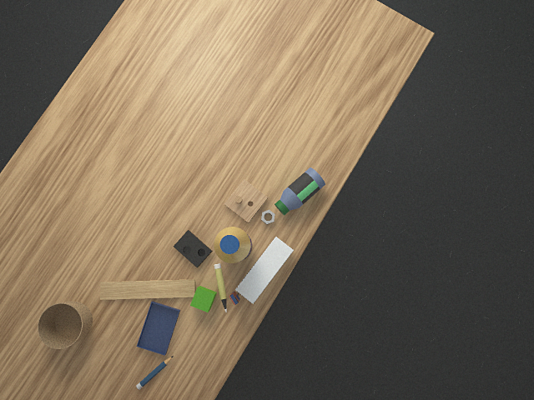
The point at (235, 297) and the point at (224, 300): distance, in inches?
approximately 2.0 in

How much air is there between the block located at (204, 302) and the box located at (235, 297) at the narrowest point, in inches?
approximately 1.1 in

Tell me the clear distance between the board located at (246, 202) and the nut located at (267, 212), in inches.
approximately 0.4 in

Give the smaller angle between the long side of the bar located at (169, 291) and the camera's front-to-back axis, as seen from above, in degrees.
approximately 84°

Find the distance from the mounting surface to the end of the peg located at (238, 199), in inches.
approximately 0.7 in

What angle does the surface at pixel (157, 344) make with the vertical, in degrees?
approximately 90°

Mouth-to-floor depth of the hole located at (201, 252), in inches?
approximately 0.5 in

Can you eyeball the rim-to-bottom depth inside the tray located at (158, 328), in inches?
approximately 0.3 in

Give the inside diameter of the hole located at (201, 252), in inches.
approximately 0.6 in

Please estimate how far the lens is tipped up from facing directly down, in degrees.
approximately 7°

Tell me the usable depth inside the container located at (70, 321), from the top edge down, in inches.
approximately 2.0 in

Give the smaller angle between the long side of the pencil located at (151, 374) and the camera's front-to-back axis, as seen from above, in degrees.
approximately 44°

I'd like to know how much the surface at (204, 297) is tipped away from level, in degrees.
approximately 0°

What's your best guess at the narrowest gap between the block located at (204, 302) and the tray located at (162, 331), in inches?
approximately 1.1 in

